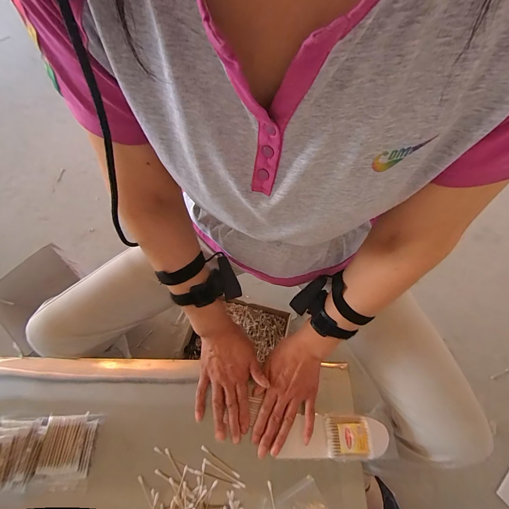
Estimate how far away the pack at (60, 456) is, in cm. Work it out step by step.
Edge pixels: (76, 415), (55, 490)
True size ~ 11.8 cm
Apparent size = sqrt((76 - 55)**2 + (490 - 415)**2) = 78 px
Focal length ~ 270 px
Distance = focal length * true size / apparent size = 270 * 11.8 / 78 = 40.8 cm
